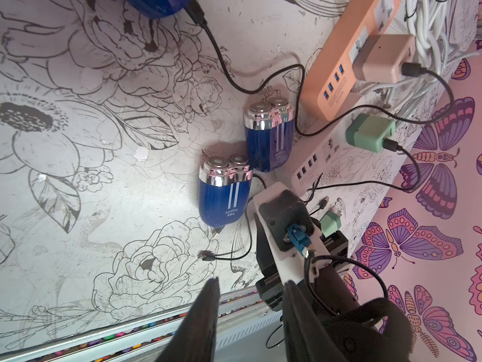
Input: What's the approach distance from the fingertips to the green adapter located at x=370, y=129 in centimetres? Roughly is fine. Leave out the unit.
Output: 21
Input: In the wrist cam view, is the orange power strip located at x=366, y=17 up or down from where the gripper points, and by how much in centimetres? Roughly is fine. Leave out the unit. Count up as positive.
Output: +13
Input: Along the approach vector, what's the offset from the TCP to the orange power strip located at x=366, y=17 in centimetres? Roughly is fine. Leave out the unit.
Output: 21
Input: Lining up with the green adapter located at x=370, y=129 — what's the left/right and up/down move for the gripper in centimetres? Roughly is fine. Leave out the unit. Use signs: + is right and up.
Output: [+16, +2]
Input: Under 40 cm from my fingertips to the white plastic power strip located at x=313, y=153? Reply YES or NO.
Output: YES
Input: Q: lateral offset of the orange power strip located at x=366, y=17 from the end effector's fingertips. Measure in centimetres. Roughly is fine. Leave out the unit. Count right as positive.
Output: +13
